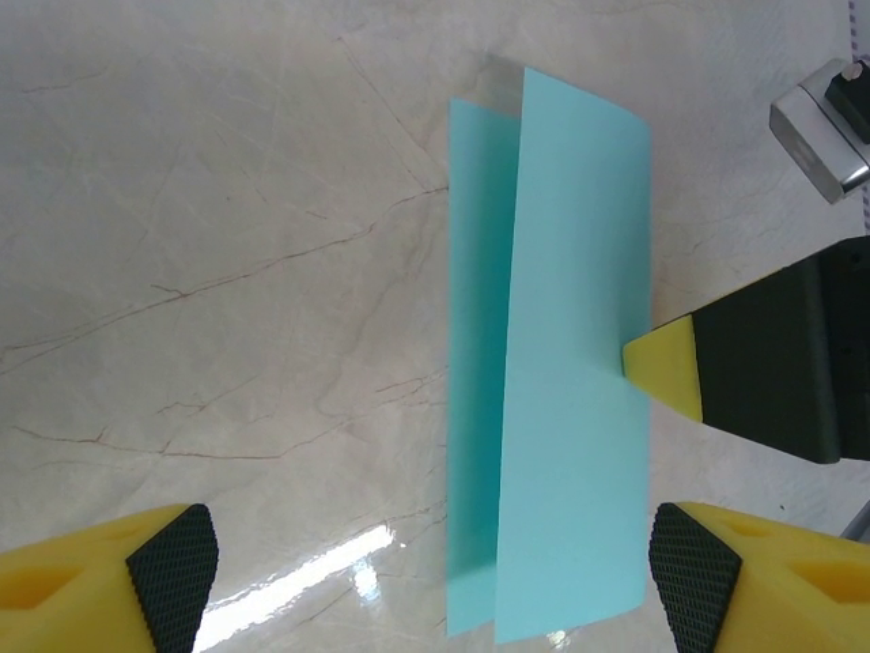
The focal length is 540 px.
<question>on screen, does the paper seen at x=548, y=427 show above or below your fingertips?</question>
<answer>Above.</answer>
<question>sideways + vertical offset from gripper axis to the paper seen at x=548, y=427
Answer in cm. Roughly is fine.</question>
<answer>Right by 4 cm and down by 4 cm.</answer>
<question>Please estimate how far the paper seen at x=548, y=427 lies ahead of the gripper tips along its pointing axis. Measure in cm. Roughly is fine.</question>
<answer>9 cm.</answer>
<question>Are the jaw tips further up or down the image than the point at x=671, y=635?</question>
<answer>Up.</answer>
